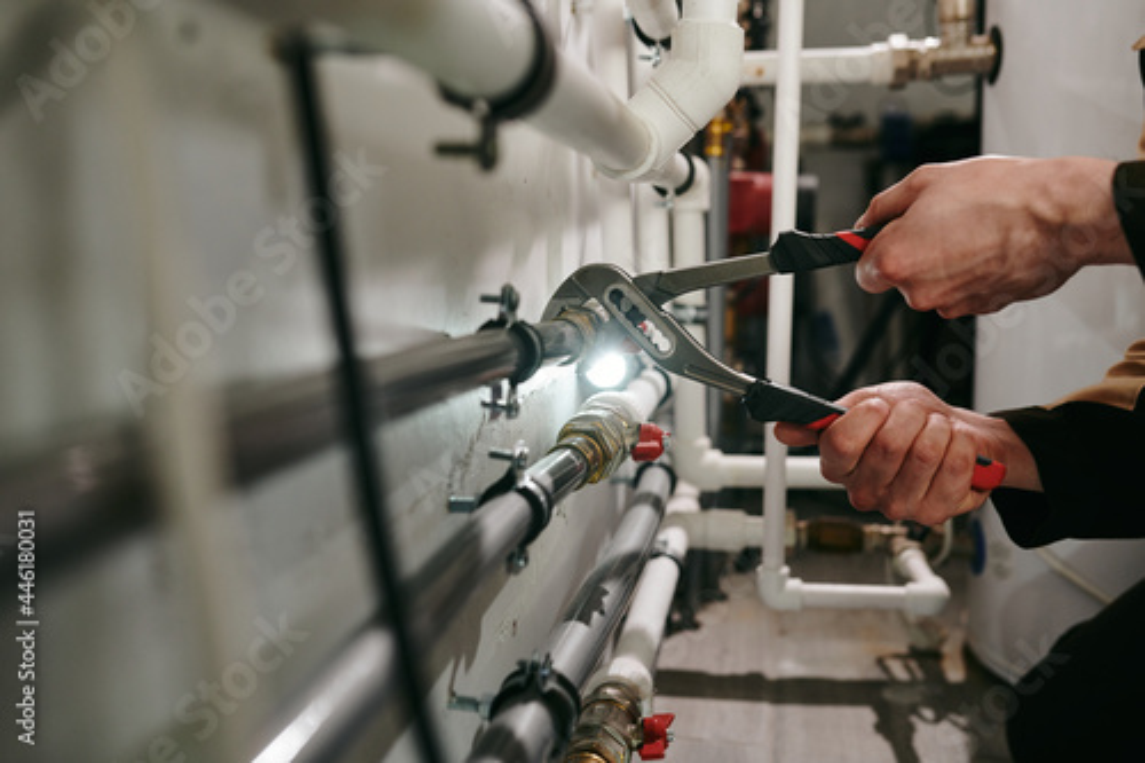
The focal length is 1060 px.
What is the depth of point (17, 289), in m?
0.404
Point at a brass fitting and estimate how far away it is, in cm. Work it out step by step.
Pixel: (601, 434)
Opposite edges: (589, 480), (610, 395)
Size in the image = √((610 − 589)² + (480 − 395)²) = 88 px
Actual size ≈ 6.1 cm
Depth = focal length × actual size ÷ size in the image = 1060 × 6.1 ÷ 88 = 73.5 cm
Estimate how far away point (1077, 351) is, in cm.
96.6
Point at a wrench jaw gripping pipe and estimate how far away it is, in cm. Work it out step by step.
Pixel: (690, 356)
Opposite edges: (575, 273), (1001, 466)
Size in the image = √((1001 − 575)² + (466 − 273)²) = 468 px
Actual size ≈ 28.9 cm
Depth = focal length × actual size ÷ size in the image = 1060 × 28.9 ÷ 468 = 65.5 cm
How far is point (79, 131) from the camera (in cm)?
41.3
